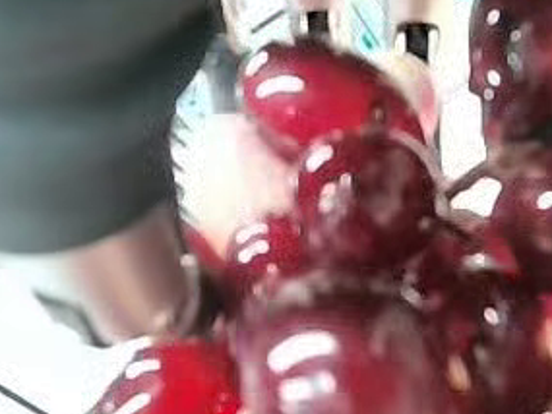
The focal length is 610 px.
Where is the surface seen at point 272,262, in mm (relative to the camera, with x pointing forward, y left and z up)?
(85, 0, -8)

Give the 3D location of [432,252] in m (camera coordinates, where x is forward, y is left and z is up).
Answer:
(0.080, -0.021, -0.006)

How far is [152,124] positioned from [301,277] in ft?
0.088

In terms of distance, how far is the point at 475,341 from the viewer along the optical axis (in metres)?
0.074

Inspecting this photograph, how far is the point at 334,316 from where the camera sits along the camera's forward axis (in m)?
0.070

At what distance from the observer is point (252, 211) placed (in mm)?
103

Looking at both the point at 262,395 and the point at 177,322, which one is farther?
the point at 177,322

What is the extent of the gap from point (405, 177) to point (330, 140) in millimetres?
11

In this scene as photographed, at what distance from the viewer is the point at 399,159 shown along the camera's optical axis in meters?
0.079

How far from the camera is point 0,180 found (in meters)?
0.065

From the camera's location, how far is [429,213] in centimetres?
8.0

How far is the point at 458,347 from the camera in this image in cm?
7.4

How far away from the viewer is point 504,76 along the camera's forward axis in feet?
0.293

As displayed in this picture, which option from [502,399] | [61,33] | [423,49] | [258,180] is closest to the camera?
[61,33]

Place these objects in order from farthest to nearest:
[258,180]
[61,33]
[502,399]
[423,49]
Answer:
[423,49]
[258,180]
[502,399]
[61,33]

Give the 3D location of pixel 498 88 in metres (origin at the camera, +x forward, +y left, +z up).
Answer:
(0.091, -0.034, 0.018)

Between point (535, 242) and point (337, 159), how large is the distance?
2.7 centimetres

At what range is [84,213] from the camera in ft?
0.231

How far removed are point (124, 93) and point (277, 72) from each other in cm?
4.8

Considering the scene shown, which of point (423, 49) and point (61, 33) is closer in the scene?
point (61, 33)

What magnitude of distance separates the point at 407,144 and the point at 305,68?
30mm

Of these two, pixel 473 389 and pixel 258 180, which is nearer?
pixel 473 389
